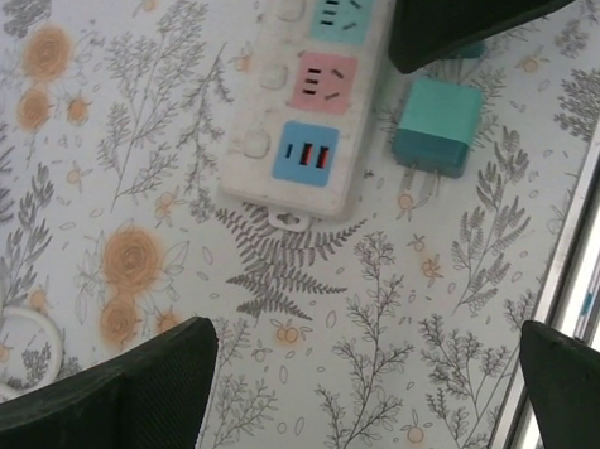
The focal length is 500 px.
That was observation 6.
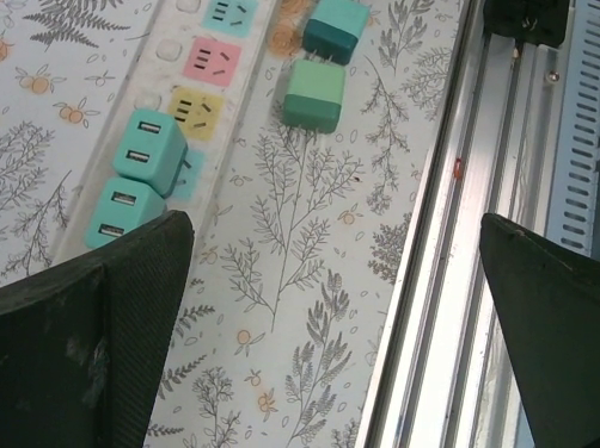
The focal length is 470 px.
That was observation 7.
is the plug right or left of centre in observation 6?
Right.
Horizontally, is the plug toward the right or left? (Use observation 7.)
Left.
